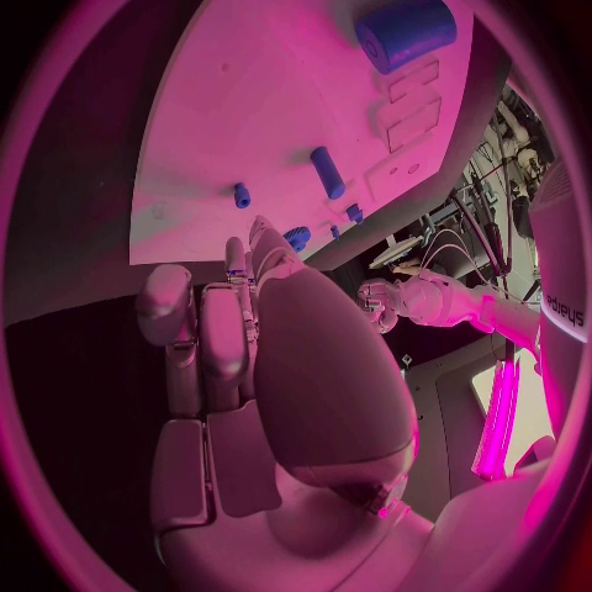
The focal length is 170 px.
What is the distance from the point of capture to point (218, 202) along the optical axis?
0.143 m

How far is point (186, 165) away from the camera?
0.094 meters

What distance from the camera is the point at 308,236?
28.5 cm

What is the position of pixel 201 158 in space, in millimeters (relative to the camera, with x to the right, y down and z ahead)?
(-67, -81, 96)

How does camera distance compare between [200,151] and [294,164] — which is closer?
[200,151]

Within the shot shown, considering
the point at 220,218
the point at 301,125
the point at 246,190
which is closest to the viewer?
the point at 301,125

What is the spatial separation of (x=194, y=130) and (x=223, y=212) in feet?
0.278

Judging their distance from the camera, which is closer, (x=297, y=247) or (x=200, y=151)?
(x=200, y=151)

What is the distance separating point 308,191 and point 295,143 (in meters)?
0.071

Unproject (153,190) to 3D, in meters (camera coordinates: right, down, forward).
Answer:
(-0.109, -0.066, 0.093)

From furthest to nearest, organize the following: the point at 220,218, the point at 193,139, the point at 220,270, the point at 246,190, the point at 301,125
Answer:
the point at 220,270 → the point at 220,218 → the point at 246,190 → the point at 301,125 → the point at 193,139

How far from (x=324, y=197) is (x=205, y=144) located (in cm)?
17.0

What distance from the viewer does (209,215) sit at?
150mm

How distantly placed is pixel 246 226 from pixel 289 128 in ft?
0.373

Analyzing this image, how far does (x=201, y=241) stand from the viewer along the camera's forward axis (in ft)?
0.592

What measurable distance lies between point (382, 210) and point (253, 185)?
1.119 feet

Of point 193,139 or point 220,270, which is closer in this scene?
point 193,139

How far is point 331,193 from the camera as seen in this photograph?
122mm

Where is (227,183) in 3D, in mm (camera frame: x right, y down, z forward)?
(-57, -80, 128)

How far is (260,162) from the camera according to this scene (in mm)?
124

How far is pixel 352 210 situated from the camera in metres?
0.254

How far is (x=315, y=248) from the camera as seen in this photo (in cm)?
40.7

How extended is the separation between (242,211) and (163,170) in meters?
0.093
